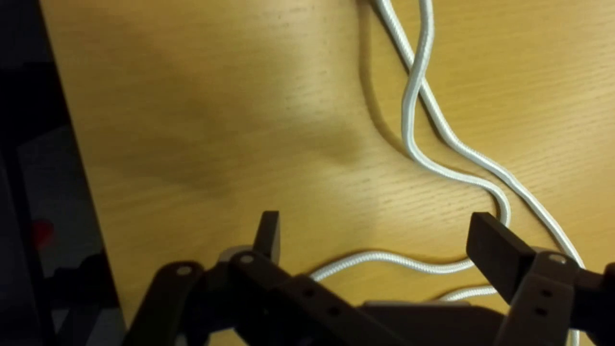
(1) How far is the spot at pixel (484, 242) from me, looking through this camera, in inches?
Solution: Roughly 5.7 inches.
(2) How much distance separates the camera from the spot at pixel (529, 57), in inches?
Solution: It's roughly 8.8 inches from the lens.
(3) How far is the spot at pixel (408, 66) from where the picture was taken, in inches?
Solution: Close to 7.8 inches.
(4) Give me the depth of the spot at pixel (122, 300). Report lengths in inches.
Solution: About 7.7 inches from the camera.
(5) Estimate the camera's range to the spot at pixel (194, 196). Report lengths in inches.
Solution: The spot at pixel (194, 196) sits about 7.4 inches away.
